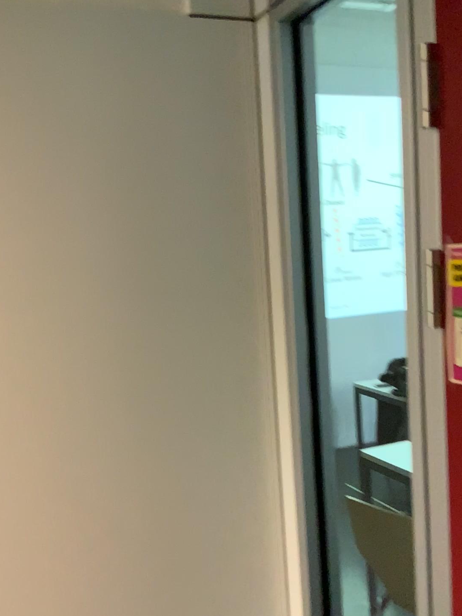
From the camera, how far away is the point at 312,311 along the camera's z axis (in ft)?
5.02

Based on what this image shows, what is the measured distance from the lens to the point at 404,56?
3.44 feet

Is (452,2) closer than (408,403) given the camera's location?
Yes

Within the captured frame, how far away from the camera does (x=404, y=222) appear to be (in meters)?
1.10

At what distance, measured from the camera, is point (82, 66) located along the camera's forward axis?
1.40 m

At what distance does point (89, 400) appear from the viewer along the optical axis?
56.3 inches

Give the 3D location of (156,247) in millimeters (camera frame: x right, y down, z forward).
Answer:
(-162, -130, 1474)

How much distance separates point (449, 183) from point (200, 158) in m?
0.65

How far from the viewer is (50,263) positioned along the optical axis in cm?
139

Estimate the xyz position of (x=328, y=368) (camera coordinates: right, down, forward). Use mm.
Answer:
(224, 140, 1559)

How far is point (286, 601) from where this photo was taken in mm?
1644

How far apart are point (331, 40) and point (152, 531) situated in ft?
3.99

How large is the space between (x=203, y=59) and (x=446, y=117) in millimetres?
677

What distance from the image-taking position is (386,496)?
168cm

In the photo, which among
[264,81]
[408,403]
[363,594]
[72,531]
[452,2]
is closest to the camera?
[452,2]

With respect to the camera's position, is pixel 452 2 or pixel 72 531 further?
pixel 72 531

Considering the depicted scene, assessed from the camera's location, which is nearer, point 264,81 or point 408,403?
point 408,403

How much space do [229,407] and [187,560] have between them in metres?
0.36

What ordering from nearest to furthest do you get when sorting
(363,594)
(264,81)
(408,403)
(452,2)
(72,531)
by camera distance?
(452,2) < (408,403) < (72,531) < (264,81) < (363,594)

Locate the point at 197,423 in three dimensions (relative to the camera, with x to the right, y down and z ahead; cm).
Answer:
(-8, 26, 153)

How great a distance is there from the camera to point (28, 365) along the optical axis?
4.53 feet

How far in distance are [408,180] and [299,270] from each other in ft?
1.58

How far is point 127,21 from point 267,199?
47cm
